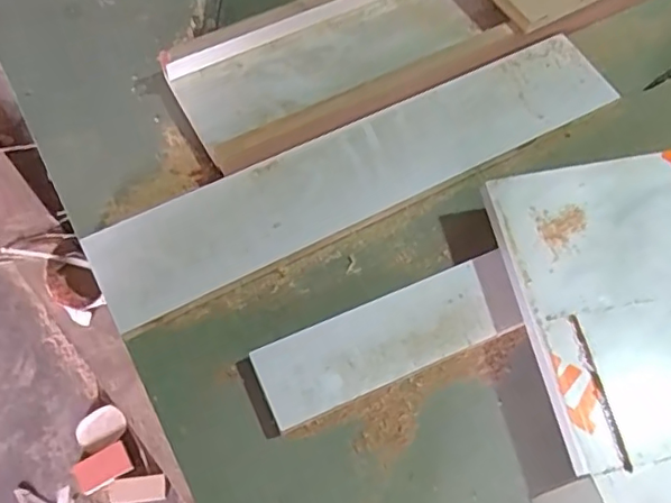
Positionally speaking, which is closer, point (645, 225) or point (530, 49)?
point (645, 225)

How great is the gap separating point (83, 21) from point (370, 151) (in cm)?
40.8

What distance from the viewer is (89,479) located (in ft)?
4.23

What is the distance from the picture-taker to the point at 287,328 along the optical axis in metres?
0.56

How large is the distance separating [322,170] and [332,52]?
159 millimetres

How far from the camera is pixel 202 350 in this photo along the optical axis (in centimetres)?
55.6

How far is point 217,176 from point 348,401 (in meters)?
0.25

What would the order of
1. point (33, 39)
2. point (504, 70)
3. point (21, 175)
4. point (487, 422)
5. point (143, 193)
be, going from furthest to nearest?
point (21, 175) > point (33, 39) > point (504, 70) > point (143, 193) > point (487, 422)

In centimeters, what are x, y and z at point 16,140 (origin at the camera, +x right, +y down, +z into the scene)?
(-87.1, -30.2, 174.5)

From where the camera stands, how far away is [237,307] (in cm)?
58.1

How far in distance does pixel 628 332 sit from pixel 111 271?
44.4 centimetres

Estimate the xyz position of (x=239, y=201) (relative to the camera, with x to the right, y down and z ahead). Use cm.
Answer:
(-9.0, -4.7, 59.7)

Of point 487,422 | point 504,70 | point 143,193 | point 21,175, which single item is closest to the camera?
point 487,422

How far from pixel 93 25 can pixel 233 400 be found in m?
0.51

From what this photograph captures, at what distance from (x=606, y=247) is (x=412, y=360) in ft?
0.65

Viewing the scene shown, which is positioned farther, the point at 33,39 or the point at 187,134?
the point at 33,39

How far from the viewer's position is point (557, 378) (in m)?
0.51

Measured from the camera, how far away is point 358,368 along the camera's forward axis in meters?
0.54

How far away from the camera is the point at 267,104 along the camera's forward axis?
664 millimetres

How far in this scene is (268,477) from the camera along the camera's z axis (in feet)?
1.68

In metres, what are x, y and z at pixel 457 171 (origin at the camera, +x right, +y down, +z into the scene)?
(0.122, -0.081, 0.644)

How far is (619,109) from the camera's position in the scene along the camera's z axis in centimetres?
70.5

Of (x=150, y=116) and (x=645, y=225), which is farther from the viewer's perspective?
(x=150, y=116)
